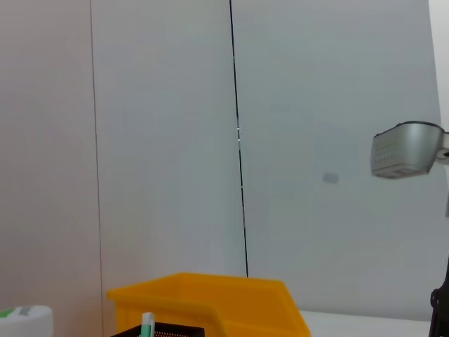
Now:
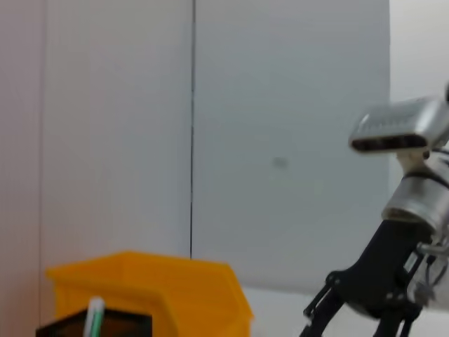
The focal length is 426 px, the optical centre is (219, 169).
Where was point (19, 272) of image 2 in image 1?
[82, 293]
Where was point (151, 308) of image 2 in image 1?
[204, 323]
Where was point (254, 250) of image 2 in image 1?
[310, 269]
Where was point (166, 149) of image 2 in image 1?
[216, 172]
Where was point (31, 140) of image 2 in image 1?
[90, 169]
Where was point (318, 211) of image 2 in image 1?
[375, 226]
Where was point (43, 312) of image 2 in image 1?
[106, 332]
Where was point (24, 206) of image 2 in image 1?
[85, 231]
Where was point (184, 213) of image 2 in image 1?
[237, 234]
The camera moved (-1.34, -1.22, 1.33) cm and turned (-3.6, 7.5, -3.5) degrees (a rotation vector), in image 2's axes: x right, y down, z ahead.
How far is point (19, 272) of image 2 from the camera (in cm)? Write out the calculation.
In image 1: (82, 293)
Lens distortion: small
Corrected for the turn = (82, 293) rotated by (3.6, -7.5, 3.5) degrees = (13, 260)
Parallax in y = 260 - 272 = -12 px
Pixels from centre = 260 - 169 = 91 px
Depth = (focal length * move down - pixels from centre * move ahead) / parallax = (426 * (-1.22) - 91 * 1.33) / (-12) = (-519.72 - 121.03) / (-12) = -640.75 / (-12) = 53.4 cm
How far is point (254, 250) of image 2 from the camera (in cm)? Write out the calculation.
In image 1: (310, 269)
Lens distortion: small
Corrected for the turn = (310, 269) rotated by (3.6, -7.5, 3.5) degrees = (247, 243)
Parallax in x = 247 - 254 = -7 px, too small to triangulate
Depth ≈ 87.7 cm
